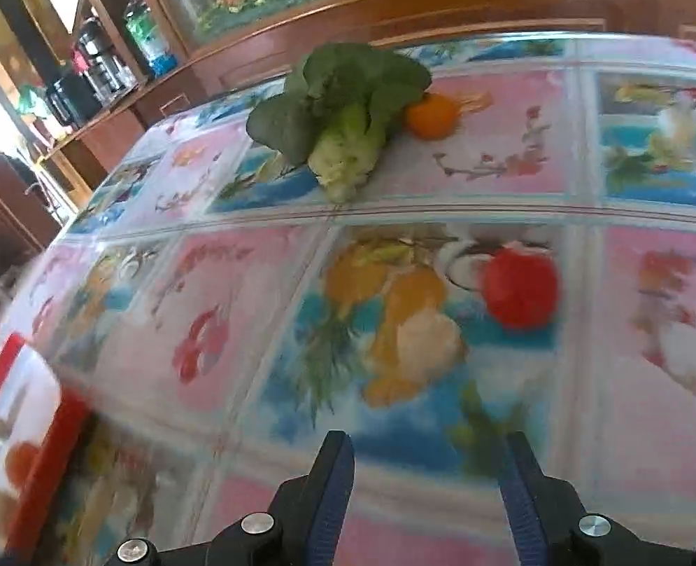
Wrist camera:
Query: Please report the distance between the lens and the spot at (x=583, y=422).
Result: Approx. 127 millimetres.
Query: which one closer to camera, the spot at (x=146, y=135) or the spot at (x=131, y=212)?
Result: The spot at (x=131, y=212).
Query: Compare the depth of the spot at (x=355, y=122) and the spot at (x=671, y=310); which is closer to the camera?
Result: The spot at (x=671, y=310).
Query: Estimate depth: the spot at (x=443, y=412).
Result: Approx. 151 millimetres.
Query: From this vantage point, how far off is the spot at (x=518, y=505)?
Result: Approx. 82 millimetres.
